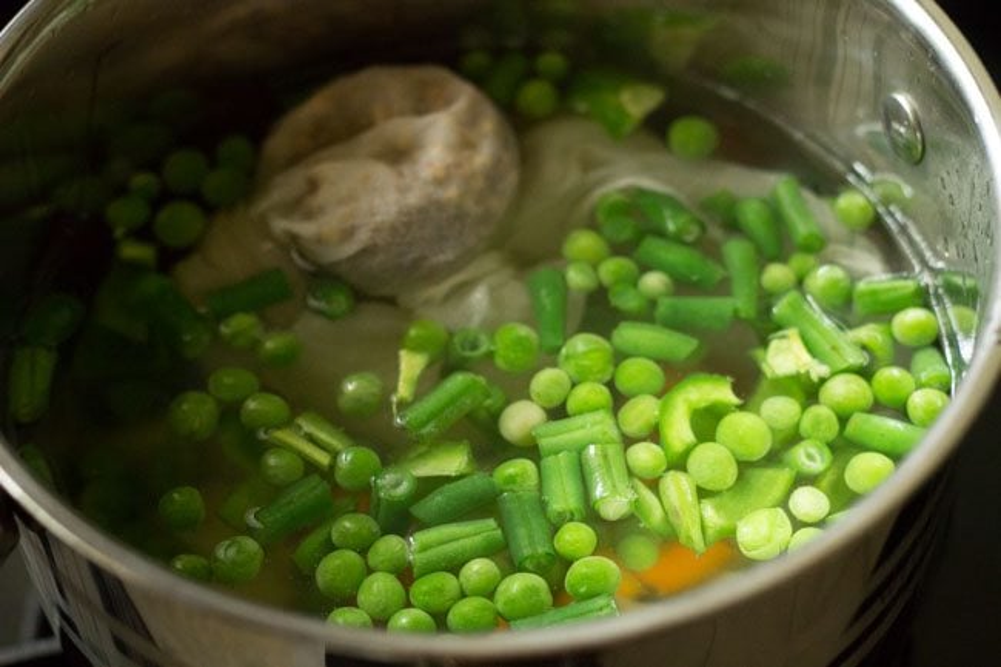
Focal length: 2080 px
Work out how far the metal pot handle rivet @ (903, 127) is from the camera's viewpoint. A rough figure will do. 14 in
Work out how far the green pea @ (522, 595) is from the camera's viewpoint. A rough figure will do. 13 in
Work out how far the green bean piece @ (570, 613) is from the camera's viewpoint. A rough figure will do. 13 in
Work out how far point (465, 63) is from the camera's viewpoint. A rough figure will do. 16 in
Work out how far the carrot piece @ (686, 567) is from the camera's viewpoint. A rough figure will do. 13 in
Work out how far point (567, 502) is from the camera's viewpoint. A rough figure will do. 13 in
